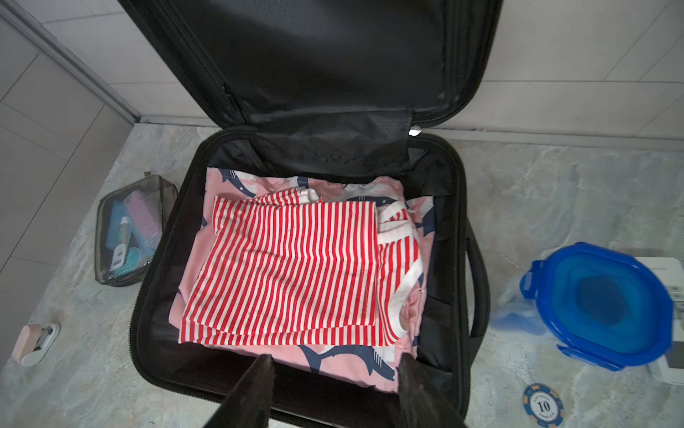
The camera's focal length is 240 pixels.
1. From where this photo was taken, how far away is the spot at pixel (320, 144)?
35.2cm
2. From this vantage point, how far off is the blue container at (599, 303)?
19.9cm
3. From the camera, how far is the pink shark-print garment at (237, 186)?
37.0cm
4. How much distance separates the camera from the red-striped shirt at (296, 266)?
32.8cm
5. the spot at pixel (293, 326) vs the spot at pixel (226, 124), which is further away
The spot at pixel (226, 124)
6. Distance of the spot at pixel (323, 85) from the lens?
30.7cm
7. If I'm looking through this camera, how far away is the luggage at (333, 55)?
26.7cm
